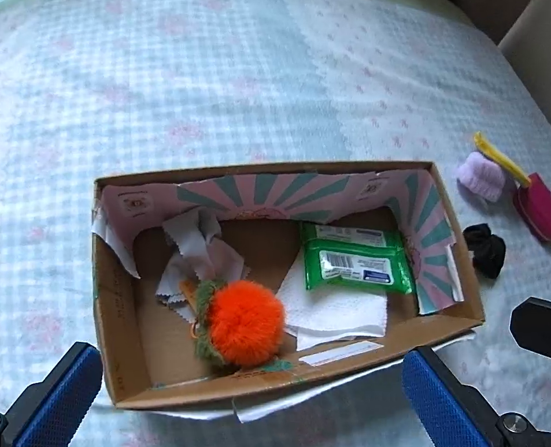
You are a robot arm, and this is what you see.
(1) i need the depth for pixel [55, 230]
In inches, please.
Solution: The camera is 12.8 inches from pixel [55, 230].
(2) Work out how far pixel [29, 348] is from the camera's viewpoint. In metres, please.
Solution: About 0.275 metres.
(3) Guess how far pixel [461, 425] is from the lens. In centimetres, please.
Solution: Roughly 7.1 centimetres from the viewpoint.
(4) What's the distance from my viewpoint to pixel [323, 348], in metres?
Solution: About 0.306 metres.
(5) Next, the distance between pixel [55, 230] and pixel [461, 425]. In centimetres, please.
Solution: Around 38.1 centimetres, point to point.
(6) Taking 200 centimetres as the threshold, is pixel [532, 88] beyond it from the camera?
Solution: no
